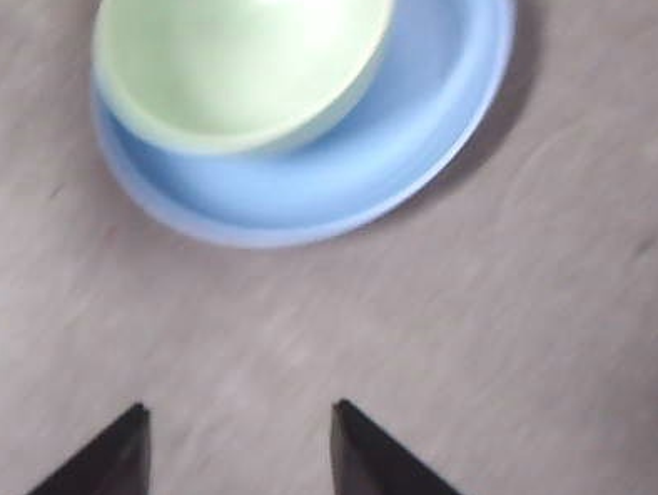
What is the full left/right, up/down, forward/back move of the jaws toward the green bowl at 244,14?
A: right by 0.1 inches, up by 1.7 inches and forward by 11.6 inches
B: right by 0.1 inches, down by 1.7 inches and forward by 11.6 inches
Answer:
A
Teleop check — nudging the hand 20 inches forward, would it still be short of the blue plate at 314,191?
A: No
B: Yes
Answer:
A
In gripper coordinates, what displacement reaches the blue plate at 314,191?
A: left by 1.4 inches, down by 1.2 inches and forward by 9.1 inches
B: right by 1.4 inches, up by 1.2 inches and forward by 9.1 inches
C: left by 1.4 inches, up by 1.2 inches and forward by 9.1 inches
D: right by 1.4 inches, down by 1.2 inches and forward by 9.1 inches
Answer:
D
